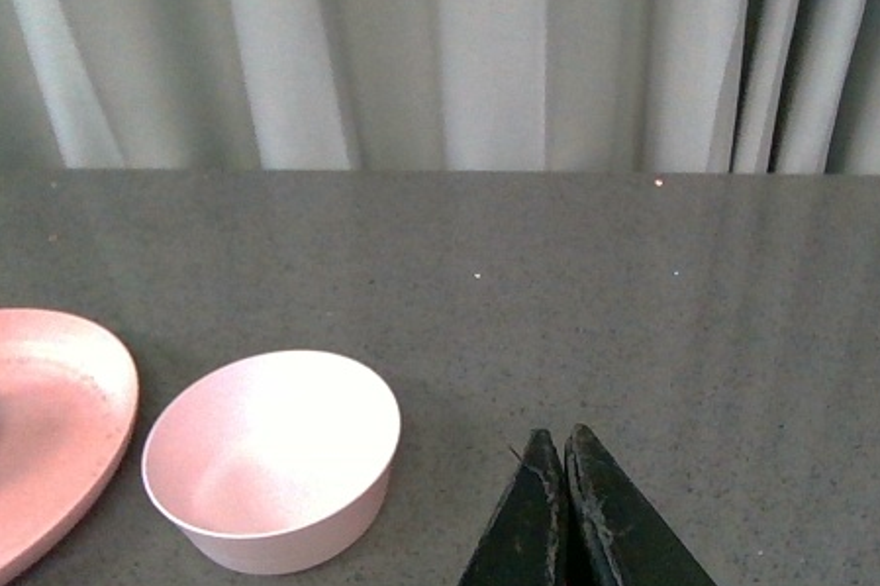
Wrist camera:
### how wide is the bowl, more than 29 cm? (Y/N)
N

